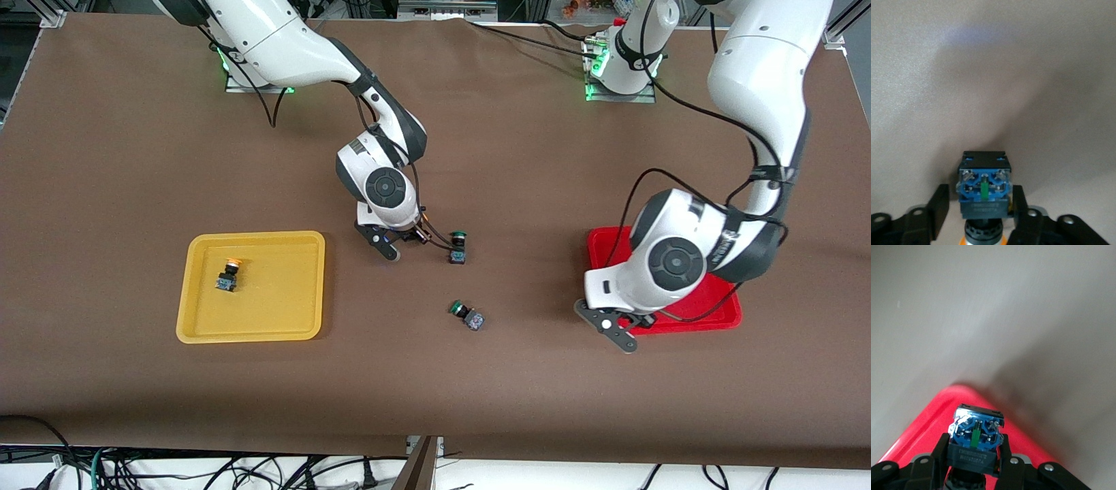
camera range to the blue-bodied switch near (976, 431): 0.13 m
camera depth of the surface at (927, 396): 0.29 m
real distance the blue-bodied switch near (976, 431) to the surface at (920, 386): 0.19 m
dist the surface at (1111, 304) to the surface at (915, 430): 0.31 m
direct distance the surface at (1046, 342)–the surface at (927, 396): 0.19 m
the surface at (1005, 386) camera distance: 0.28 m
